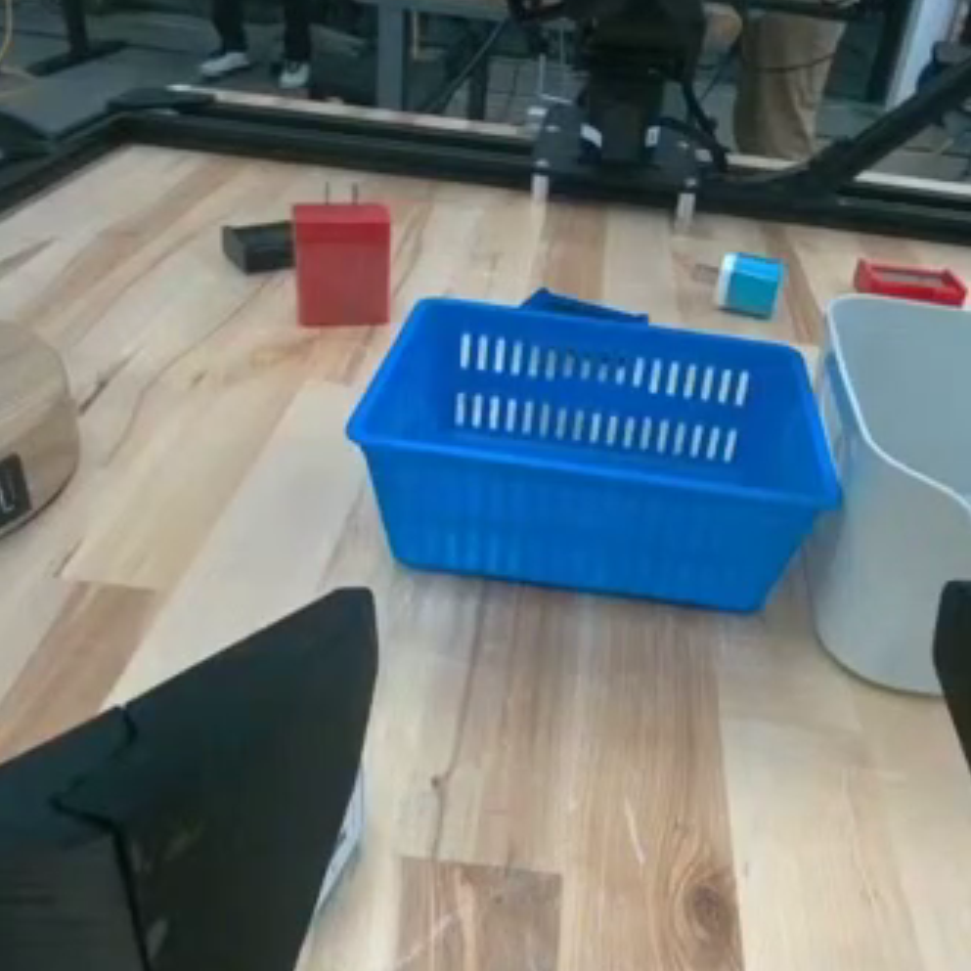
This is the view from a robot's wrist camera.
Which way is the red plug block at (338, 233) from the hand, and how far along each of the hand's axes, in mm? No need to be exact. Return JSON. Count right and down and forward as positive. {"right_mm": -131, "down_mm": -3, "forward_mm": 373}
